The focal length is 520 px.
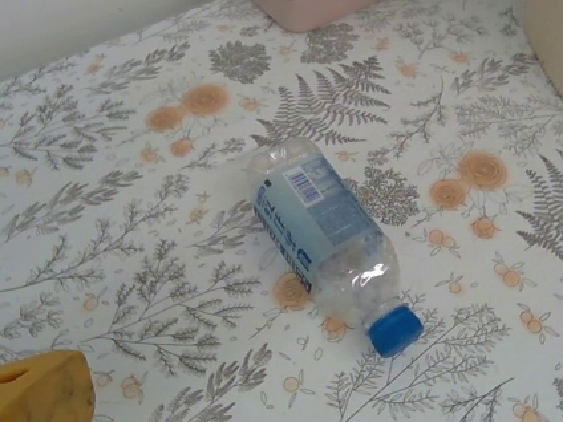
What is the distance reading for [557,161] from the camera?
0.43 metres

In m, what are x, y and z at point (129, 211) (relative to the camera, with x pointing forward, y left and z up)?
(0.415, 0.117, 0.000)

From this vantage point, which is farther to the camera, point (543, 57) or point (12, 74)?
point (12, 74)

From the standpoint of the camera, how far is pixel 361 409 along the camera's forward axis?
32.8cm

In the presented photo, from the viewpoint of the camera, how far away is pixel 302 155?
0.37 metres

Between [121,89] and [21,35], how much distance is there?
0.13 meters

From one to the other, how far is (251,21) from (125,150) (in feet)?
0.65

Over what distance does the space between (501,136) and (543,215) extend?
8.4cm

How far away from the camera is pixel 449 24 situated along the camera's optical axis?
528mm

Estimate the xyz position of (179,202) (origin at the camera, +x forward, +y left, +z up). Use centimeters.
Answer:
(41.8, 7.9, 0.7)

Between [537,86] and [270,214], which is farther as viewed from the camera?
[537,86]

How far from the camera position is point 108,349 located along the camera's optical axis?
35.6 centimetres

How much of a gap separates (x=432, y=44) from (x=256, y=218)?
10.48 inches

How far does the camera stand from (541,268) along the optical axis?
1.226ft

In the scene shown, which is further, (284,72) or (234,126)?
(284,72)

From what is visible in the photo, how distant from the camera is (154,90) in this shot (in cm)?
48.7

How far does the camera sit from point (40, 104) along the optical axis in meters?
0.48

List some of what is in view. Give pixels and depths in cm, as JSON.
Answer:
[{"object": "table", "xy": [102, 259], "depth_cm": 39.3}, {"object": "loose bottle", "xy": [321, 239], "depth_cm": 33.4}]
